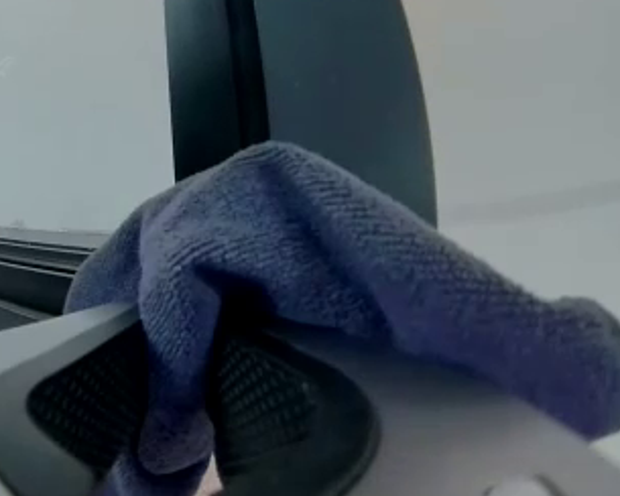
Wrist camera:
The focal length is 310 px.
> how far is the blue cloth at pixel column 344, row 275 from the surface at column 344, row 318 in real life
Use millimetres.
13
> What is the depth value of the blue cloth at pixel column 344, row 275? Use millimetres.
91
> Looking at this photo, what's the depth of the surface at column 344, row 318? Use millimetres.
95
> Given the surface at column 460, row 90 and the surface at column 68, row 169, return the one closer to the camera.
surface at column 460, row 90
> Depth-wise, which is further back, the surface at column 399, row 277 or the surface at column 74, row 218?
surface at column 74, row 218
> What depth would a depth sensor at the camera report for the surface at column 173, row 423? Use millimetres.
98
> What's the depth of the surface at column 234, row 389 in this frame? Use millimetres.
93
